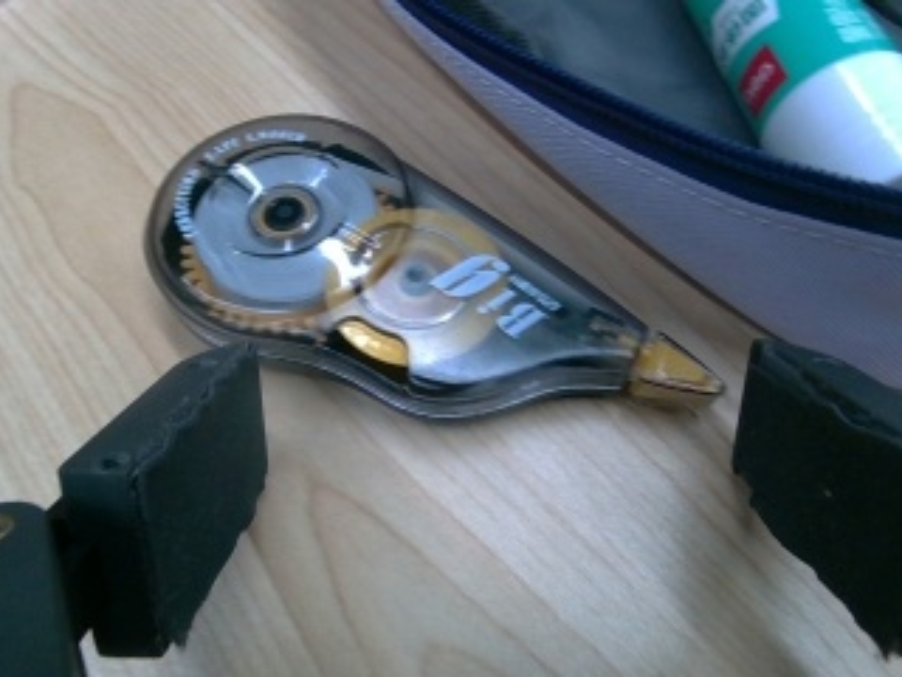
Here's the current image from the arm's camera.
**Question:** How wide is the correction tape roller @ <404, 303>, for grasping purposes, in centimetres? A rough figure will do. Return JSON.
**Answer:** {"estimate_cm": 4}

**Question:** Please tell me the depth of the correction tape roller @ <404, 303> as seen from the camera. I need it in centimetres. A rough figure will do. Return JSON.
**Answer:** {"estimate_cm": 10}

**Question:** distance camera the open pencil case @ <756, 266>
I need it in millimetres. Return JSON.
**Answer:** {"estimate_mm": 96}

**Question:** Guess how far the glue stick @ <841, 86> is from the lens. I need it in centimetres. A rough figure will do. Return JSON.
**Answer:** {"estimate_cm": 10}

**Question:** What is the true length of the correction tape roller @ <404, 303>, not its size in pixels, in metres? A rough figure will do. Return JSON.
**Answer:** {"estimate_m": 0.10}

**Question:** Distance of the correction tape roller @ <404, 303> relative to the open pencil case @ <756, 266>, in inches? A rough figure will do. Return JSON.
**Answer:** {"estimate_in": 2}

